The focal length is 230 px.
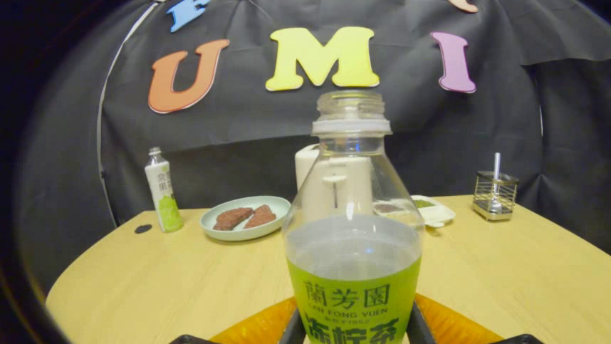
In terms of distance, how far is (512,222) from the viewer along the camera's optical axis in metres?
0.331

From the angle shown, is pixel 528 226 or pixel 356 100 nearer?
pixel 356 100

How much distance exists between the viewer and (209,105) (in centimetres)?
64.2

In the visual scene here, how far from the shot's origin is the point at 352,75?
62.0 cm

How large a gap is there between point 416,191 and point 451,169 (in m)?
0.148

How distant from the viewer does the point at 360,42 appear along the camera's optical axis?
604mm

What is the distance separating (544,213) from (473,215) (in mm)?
597

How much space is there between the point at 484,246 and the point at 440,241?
7.9cm

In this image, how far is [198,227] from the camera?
493mm

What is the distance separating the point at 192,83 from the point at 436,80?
783 mm

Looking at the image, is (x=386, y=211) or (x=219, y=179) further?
(x=219, y=179)

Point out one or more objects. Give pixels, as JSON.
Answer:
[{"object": "loose overlapping panel", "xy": [582, 25]}]

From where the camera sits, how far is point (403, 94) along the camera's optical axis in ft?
1.999

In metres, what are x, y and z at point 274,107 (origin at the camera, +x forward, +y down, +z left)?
(0.638, -0.215, 0.097)

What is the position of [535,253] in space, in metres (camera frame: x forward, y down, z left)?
(0.199, 0.134, -0.360)

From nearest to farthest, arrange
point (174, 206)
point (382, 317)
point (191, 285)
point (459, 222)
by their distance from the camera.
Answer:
point (382, 317) → point (191, 285) → point (459, 222) → point (174, 206)

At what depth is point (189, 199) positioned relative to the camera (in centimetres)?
68.0

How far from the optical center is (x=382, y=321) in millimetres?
75
